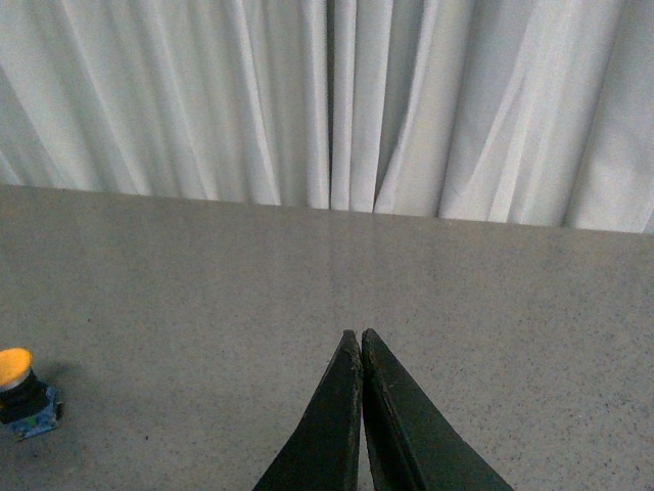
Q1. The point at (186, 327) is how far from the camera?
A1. 17.6 inches

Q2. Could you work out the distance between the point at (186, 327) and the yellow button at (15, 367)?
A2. 6.3 inches

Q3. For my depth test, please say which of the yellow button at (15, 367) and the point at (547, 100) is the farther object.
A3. the point at (547, 100)

